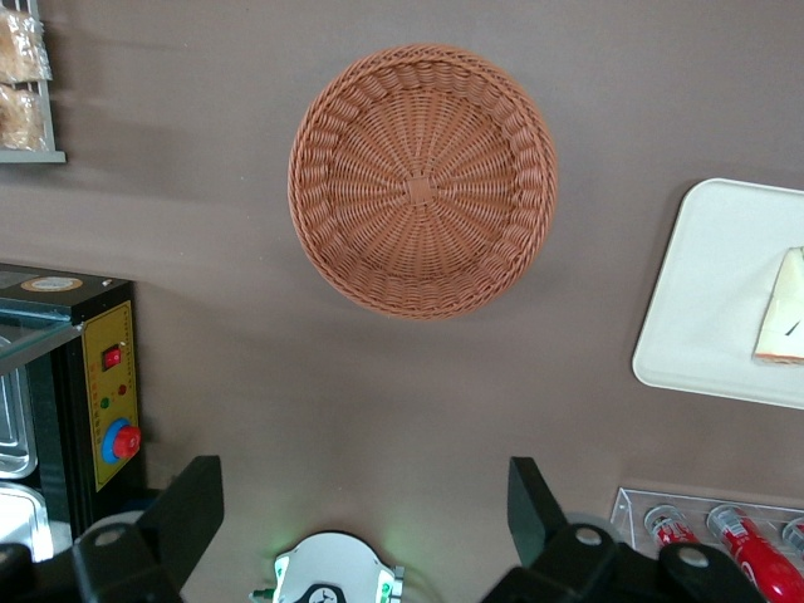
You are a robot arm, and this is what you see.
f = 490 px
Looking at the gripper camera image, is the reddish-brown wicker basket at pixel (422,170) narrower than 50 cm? Yes
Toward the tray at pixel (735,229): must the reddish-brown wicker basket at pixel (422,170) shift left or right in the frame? Right
